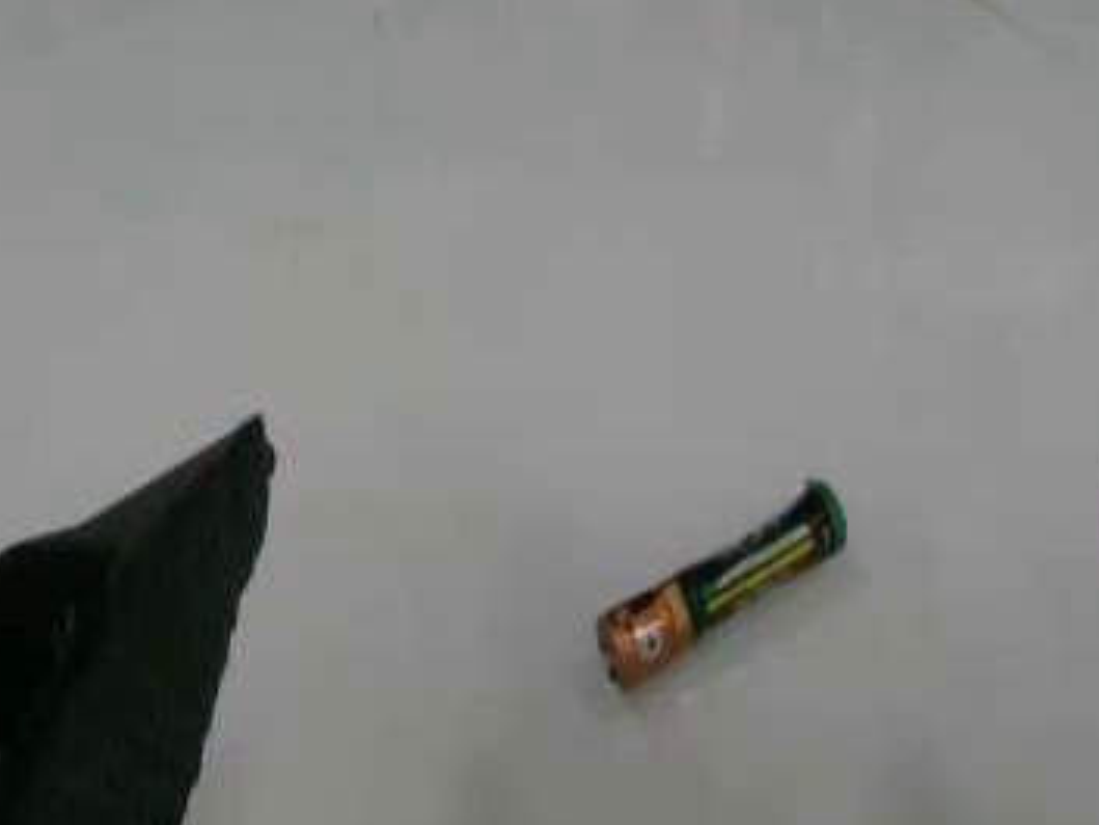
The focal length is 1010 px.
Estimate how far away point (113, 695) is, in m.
0.084
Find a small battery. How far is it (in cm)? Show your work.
Pixel: (720, 583)
Edges: (606, 660), (843, 511)
Size in the image = √((843 − 606)² + (660 − 511)²) = 280 px
Real size ≈ 4.1 cm
Depth = focal length × real size ÷ size in the image = 1010 × 4.1 ÷ 280 = 14.8 cm
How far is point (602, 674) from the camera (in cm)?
15.4
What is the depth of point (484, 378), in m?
0.190
